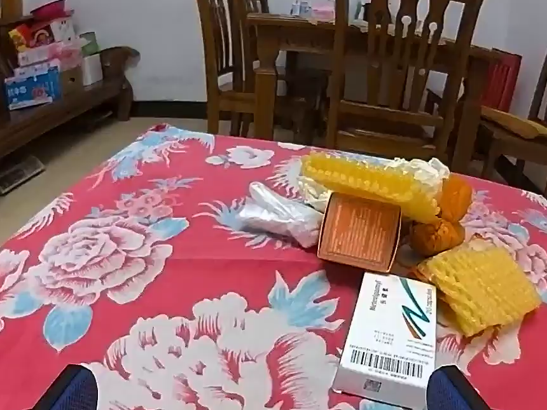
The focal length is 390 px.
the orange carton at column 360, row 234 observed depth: 25 cm
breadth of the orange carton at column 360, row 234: 5 cm
